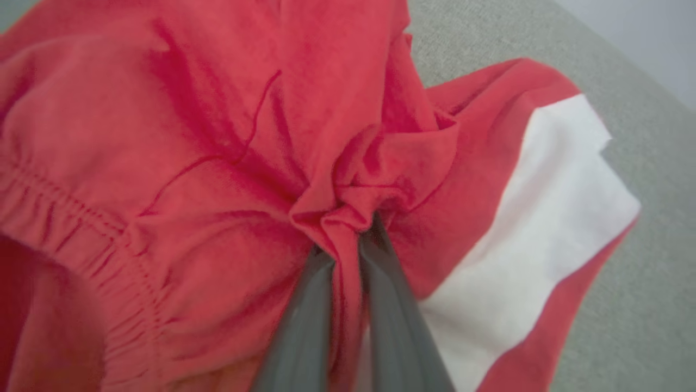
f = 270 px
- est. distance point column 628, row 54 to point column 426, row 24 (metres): 0.13
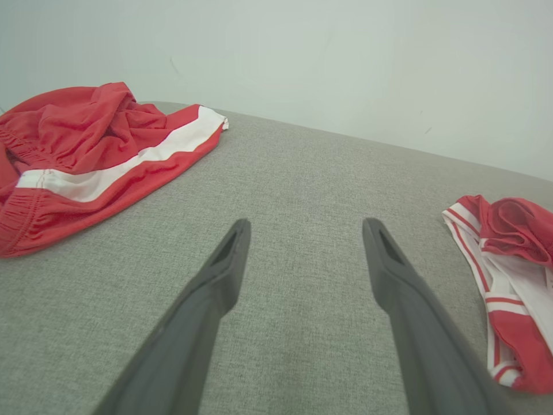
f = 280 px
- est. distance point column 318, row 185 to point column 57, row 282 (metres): 0.23
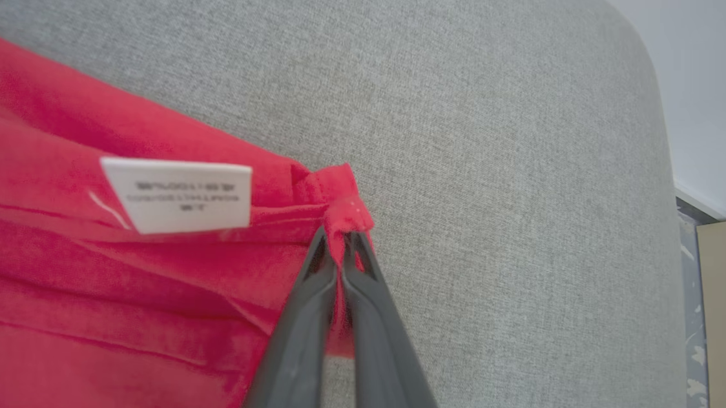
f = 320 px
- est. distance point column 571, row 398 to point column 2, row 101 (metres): 0.27
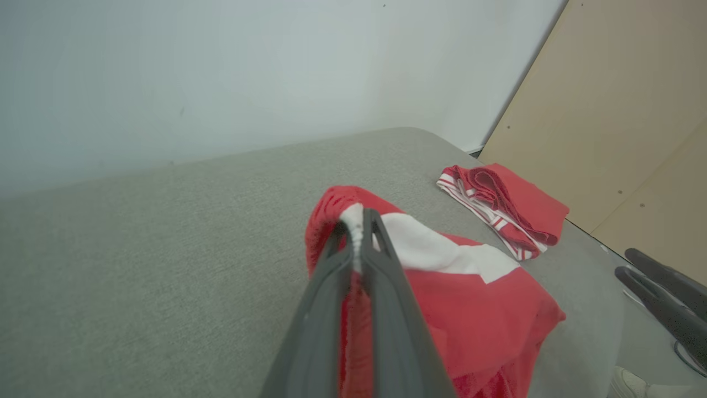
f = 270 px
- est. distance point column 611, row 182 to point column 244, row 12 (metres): 1.25
